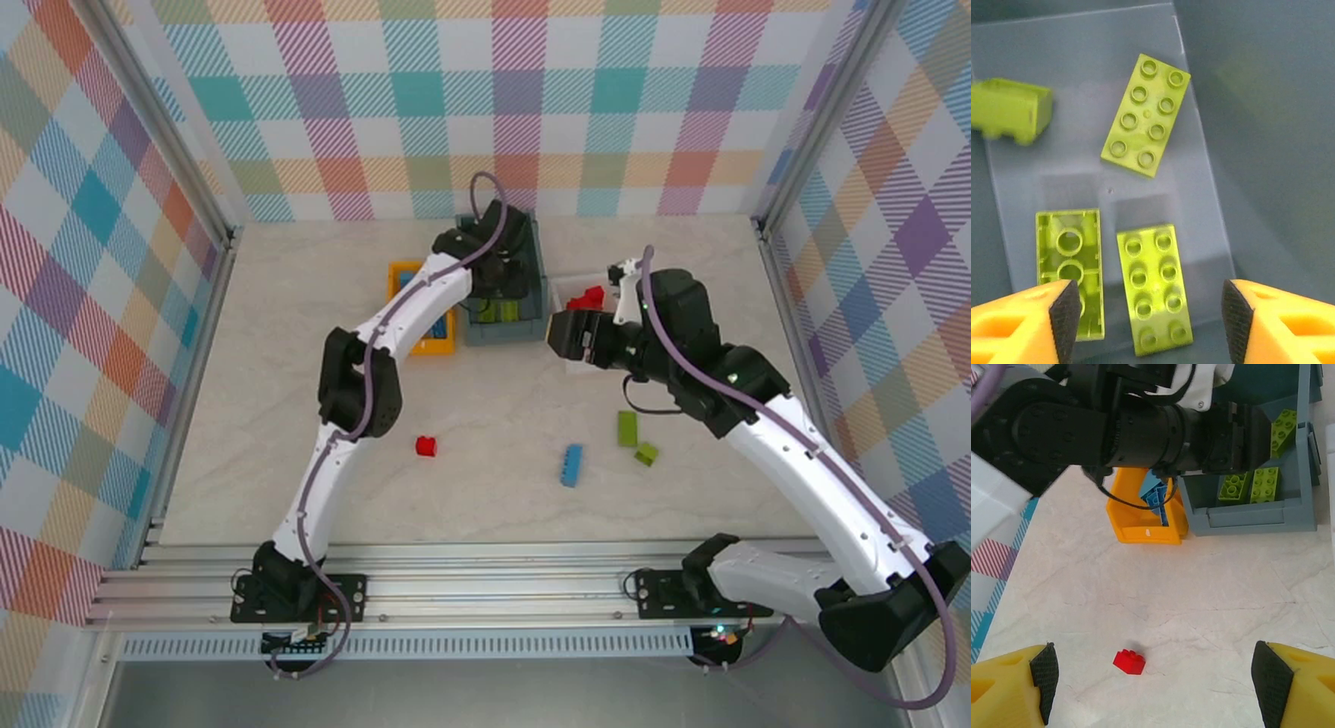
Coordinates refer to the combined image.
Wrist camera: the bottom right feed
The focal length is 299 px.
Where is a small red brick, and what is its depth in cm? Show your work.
Pixel: (1130, 662)
Endpoints: (1115, 655), (1143, 669)
Span in the image = sqrt((1143 - 1115)**2 + (669 - 655)**2) = 31 px
Physical span ~ 4.4 cm
Distance = focal length * physical span / span in the image = 299 * 4.4 / 31 = 42.4 cm
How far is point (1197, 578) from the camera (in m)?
0.429
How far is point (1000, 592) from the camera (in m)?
0.768
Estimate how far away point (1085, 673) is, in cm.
47.9
